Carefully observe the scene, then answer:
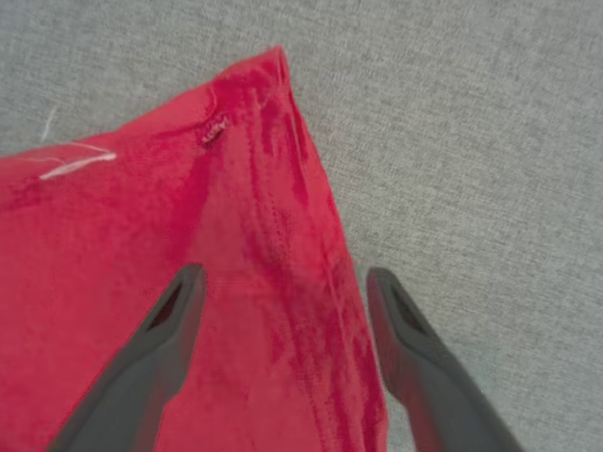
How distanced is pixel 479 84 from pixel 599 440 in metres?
0.154

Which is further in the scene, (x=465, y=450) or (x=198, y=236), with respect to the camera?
(x=198, y=236)

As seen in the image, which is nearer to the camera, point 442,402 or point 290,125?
point 442,402

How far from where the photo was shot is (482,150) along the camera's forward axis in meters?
0.155

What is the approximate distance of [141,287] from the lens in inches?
5.62

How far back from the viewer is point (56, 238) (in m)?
0.138

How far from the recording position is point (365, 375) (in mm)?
154

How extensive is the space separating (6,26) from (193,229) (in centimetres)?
9.9

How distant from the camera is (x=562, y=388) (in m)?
0.166

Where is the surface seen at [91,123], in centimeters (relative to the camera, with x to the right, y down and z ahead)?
(-7.5, -3.7, 14.0)

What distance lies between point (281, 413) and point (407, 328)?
0.293 feet

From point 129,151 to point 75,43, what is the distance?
0.044 metres

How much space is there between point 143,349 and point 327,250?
85mm

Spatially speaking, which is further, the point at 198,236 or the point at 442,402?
the point at 198,236

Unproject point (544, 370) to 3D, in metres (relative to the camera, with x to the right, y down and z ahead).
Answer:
(0.096, 0.057, 0.164)

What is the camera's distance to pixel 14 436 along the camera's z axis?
0.138 m

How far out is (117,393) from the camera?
6.4 cm

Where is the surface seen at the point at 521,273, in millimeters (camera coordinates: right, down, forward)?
(84, 18, 160)

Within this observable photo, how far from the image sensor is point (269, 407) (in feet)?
0.503

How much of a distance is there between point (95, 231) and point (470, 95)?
0.145m

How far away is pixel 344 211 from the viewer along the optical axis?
0.496 feet
